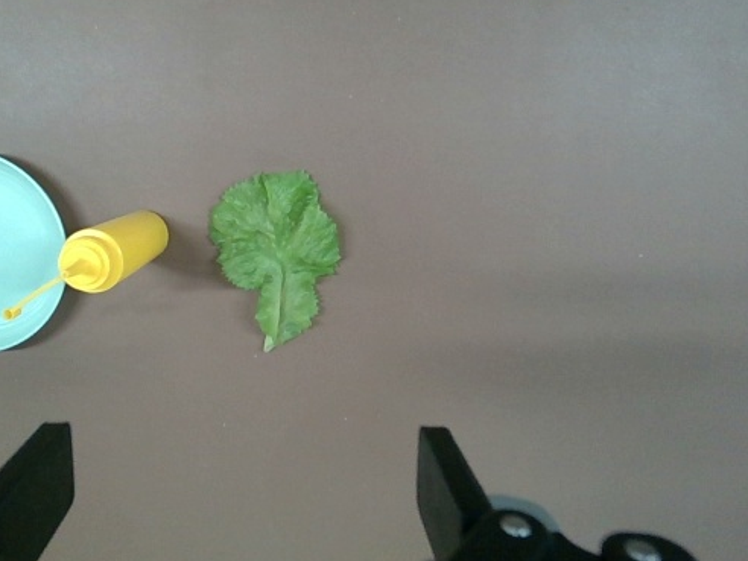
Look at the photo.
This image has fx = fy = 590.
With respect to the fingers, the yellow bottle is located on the left.
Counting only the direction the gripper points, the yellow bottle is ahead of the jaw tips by 26.1 cm.
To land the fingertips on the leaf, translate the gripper 0.0 cm right, 0.7 cm up and 38.4 cm forward.
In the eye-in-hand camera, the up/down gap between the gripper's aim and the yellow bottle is 0.9 cm up.
